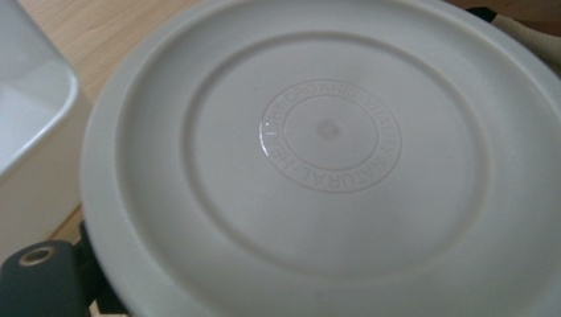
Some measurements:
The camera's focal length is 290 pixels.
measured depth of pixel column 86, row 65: 20.4 cm.
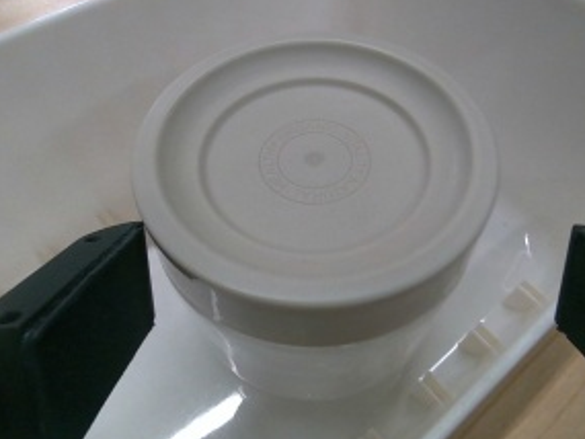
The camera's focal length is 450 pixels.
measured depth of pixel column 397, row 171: 9.9 cm.
